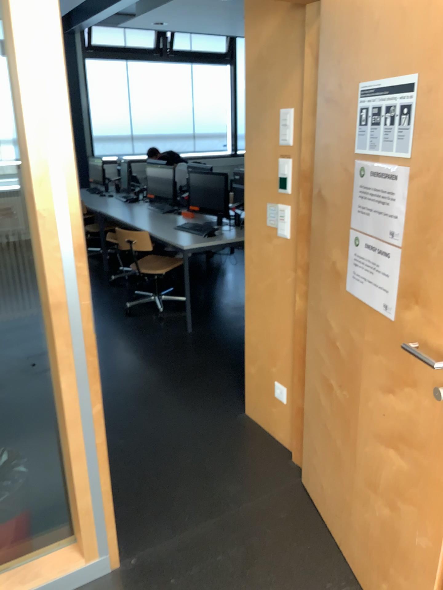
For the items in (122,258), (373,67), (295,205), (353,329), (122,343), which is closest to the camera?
(373,67)

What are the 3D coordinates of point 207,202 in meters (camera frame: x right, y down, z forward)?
(-0.12, -0.80, 4.62)

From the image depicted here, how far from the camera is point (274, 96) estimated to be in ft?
6.97

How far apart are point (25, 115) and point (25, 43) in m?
0.18

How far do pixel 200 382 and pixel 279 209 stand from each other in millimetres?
1410

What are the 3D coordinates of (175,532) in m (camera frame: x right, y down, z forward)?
(-0.18, 1.00, 2.03)

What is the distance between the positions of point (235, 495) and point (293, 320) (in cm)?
83

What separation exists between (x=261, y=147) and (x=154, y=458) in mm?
1600

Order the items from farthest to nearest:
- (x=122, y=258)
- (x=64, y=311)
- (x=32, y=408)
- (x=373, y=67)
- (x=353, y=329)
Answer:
1. (x=122, y=258)
2. (x=32, y=408)
3. (x=353, y=329)
4. (x=64, y=311)
5. (x=373, y=67)

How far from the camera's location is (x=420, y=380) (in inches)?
50.0

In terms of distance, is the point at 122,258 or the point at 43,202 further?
the point at 122,258

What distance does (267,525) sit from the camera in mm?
2047

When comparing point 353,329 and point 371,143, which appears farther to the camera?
point 353,329

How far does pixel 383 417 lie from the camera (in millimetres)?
1473

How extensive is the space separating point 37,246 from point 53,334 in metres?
0.28

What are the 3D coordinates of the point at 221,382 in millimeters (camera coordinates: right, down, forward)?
(6, 613, 3230)

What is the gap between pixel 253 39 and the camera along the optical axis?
2.18m

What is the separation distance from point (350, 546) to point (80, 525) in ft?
3.19

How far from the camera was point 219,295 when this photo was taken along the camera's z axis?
4.80 metres

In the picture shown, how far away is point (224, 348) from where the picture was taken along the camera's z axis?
12.3 ft

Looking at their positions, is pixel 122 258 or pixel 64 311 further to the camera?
pixel 122 258

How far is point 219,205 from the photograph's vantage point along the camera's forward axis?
15.2 feet

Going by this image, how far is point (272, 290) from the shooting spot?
239 cm
